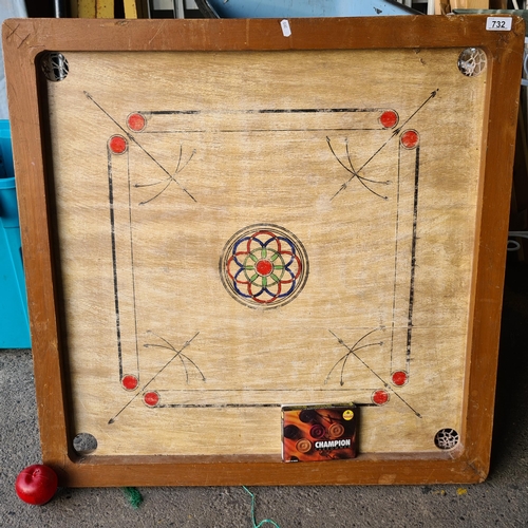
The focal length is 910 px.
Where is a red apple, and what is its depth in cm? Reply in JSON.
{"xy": [36, 484], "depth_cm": 160.5}
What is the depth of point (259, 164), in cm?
155.9
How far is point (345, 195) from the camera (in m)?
1.572
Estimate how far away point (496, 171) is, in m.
1.541
